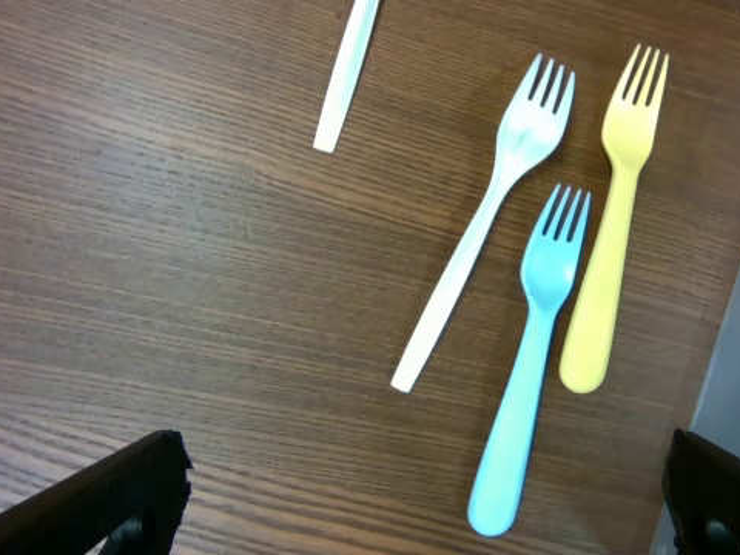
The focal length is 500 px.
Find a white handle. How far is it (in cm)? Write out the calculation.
Pixel: (449, 287)
Edges: (399, 389), (500, 181)
Apparent span = sqrt((500 - 399)**2 + (389 - 181)**2) = 231 px
Actual span ~ 10.4 cm
Distance from the camera = focal length * actual span / apparent span = 500 * 10.4 / 231 = 22.5 cm
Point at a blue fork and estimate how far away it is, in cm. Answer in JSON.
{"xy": [552, 255], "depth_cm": 22.8}
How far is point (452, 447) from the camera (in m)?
0.226
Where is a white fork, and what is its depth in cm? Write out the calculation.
Pixel: (535, 121)
Edges: (401, 390), (563, 66)
Apparent span = sqrt((563 - 401)**2 + (390 - 66)**2) = 362 px
Actual span ~ 16.6 cm
Distance from the camera = focal length * actual span / apparent span = 500 * 16.6 / 362 = 22.9 cm
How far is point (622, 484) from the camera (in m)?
0.235
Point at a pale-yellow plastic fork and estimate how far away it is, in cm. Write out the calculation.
Pixel: (634, 107)
Edges: (576, 392), (645, 49)
Apparent span = sqrt((645 - 576)**2 + (392 - 49)**2) = 350 px
Actual span ~ 16.7 cm
Distance from the camera = focal length * actual span / apparent span = 500 * 16.7 / 350 = 23.9 cm
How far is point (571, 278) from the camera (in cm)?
22.8
